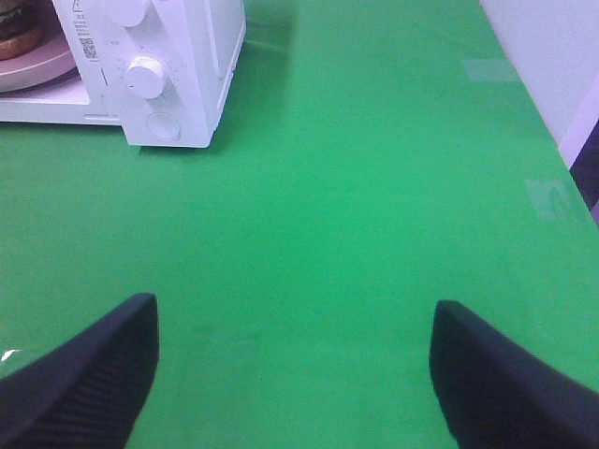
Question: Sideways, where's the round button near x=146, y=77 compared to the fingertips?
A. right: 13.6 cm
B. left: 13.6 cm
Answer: B

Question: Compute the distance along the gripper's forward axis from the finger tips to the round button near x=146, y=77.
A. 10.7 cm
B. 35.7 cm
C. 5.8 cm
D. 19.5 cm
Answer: B

